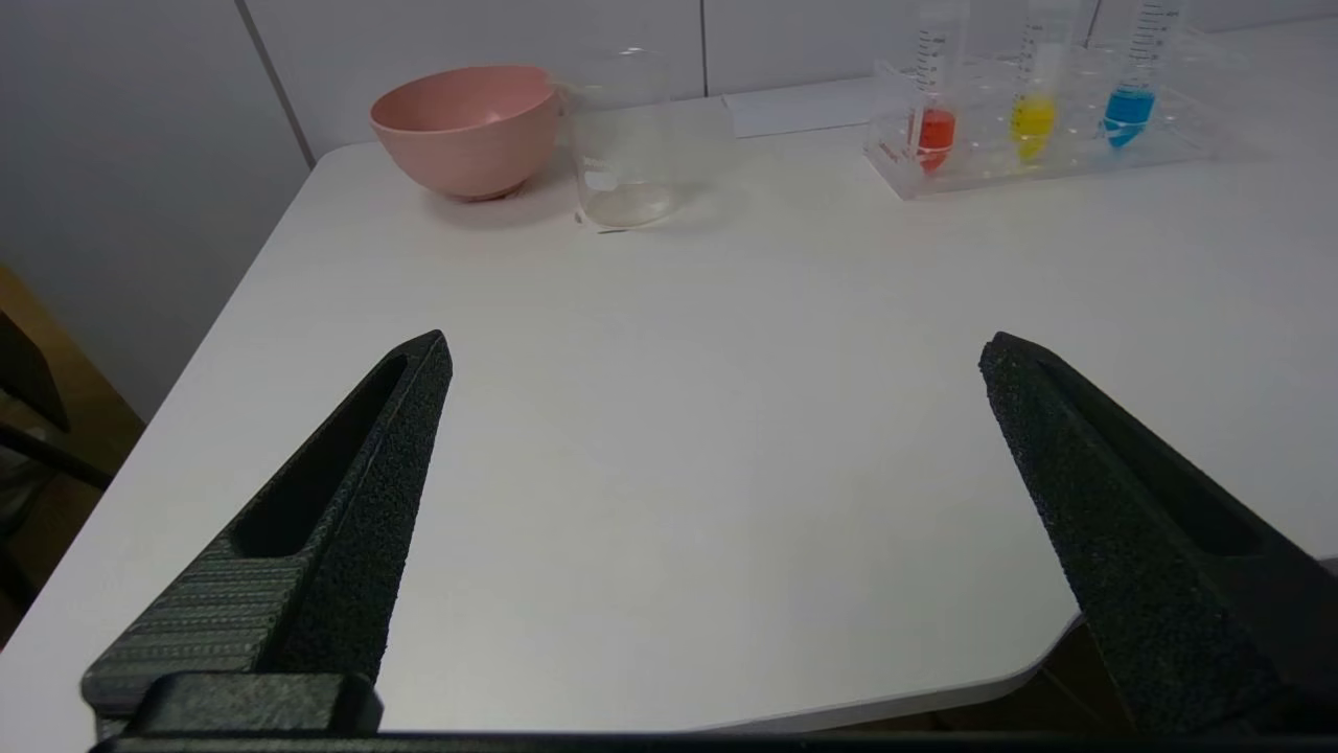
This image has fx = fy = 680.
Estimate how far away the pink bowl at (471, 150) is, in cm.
49.9
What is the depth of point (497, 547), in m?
0.303
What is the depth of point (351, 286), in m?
0.468
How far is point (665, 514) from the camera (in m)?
0.308
